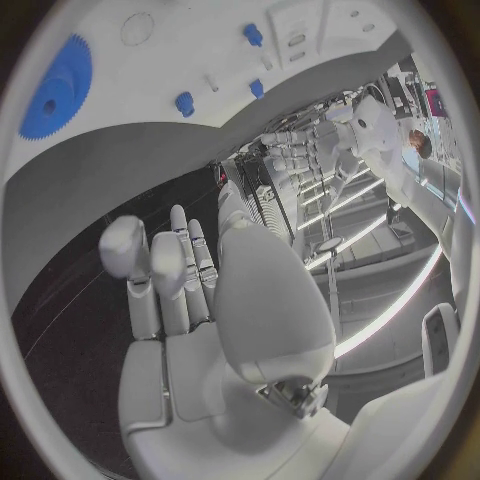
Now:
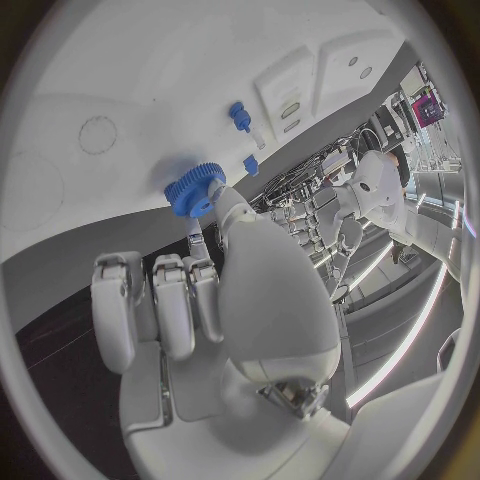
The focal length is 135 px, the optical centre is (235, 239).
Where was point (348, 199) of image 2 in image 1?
[347, 135]
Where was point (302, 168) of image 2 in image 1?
[305, 111]
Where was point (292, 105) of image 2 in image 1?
[299, 36]
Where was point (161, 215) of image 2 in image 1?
[169, 133]
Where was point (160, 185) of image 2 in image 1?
[175, 92]
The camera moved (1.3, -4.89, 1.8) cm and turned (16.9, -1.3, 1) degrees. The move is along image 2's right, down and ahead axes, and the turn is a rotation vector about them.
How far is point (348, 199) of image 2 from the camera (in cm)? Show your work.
Match in image 1: (347, 135)
Lens distortion: too large to triangulate
Estimated depth ≈ 19.2 cm
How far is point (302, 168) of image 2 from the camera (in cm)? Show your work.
Match in image 1: (305, 111)
Lens distortion: too large to triangulate
Estimated depth ≈ 48.2 cm
